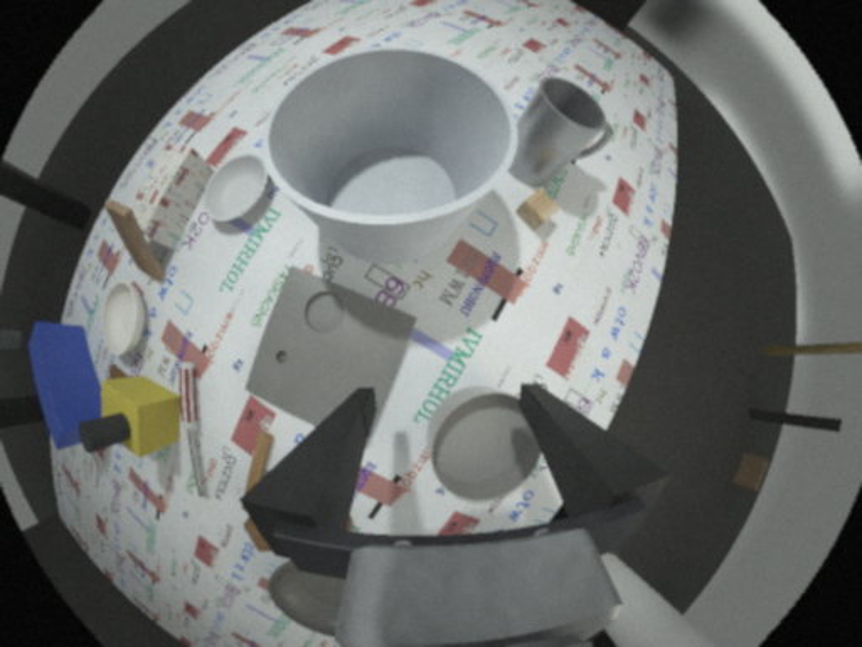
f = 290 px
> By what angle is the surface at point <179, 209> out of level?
around 90 deg
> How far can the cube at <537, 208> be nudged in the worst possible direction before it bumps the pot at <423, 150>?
around 5.2 cm
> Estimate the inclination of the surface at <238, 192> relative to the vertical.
around 89 deg
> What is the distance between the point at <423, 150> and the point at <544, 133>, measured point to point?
around 11.6 cm
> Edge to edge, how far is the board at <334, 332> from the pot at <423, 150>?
around 2.7 cm
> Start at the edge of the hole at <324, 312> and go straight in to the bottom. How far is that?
around 0.7 cm
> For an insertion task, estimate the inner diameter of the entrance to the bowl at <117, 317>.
around 7.6 cm
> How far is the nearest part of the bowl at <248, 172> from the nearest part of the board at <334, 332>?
around 7.1 cm
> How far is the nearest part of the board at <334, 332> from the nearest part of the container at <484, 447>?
around 4.2 cm
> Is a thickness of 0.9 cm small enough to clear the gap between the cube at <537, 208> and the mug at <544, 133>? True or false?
true
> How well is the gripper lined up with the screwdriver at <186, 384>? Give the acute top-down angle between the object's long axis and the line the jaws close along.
around 86 deg
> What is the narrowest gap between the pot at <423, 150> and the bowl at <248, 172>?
around 5.1 cm
